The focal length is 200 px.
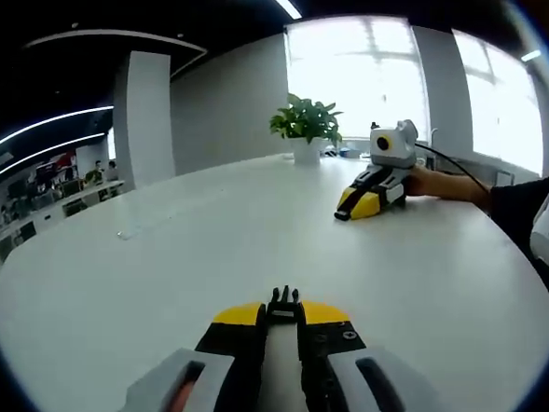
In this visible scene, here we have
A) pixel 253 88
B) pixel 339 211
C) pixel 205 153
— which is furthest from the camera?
pixel 205 153

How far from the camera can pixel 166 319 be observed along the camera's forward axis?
0.11 m

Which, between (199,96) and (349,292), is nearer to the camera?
(349,292)

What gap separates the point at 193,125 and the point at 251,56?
158.2 centimetres

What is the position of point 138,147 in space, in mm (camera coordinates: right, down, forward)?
(-1807, -790, 2099)

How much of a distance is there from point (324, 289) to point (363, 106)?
2.52 m

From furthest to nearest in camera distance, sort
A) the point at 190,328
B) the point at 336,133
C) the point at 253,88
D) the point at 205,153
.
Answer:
1. the point at 205,153
2. the point at 253,88
3. the point at 336,133
4. the point at 190,328

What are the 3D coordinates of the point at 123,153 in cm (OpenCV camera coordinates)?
(-207.1, -74.3, 206.6)

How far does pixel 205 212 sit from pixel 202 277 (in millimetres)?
190

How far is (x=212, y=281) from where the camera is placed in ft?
0.52

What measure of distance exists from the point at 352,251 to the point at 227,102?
3162 millimetres

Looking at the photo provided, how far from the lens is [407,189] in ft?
0.93

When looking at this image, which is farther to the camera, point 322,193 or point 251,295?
point 322,193

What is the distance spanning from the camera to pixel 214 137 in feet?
9.91

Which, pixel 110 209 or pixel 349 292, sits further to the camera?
pixel 110 209

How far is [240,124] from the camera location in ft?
9.06

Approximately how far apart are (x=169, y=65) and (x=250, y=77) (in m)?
1.37

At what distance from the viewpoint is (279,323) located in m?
0.11

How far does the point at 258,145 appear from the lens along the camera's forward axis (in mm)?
2747

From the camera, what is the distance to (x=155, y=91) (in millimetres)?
2142

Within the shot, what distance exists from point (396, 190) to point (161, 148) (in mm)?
2947

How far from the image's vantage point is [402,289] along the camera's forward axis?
0.12 meters

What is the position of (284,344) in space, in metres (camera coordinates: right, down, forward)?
(0.006, 0.081, 0.095)
